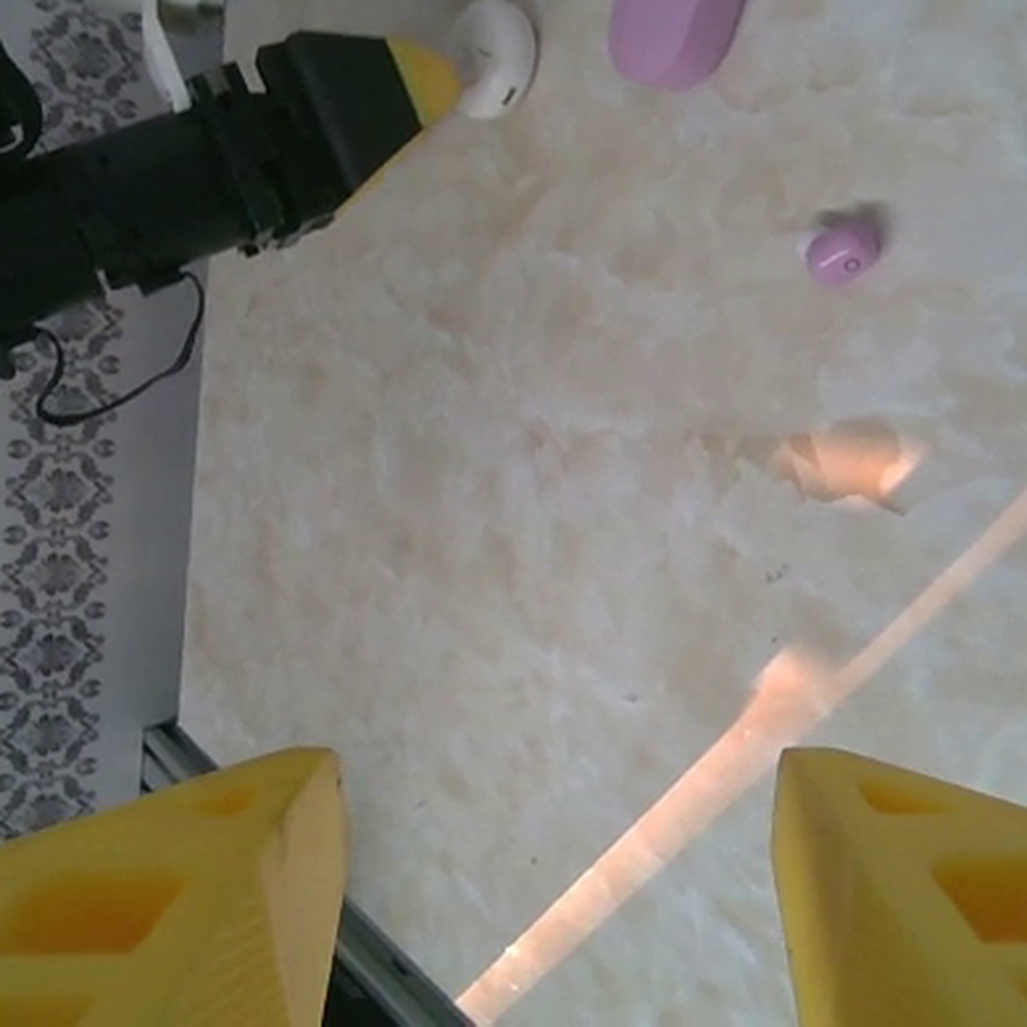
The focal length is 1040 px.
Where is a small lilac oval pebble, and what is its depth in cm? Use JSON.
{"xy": [836, 256], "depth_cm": 30.2}
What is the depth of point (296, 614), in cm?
59.1
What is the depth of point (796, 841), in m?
0.085
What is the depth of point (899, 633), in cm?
29.8
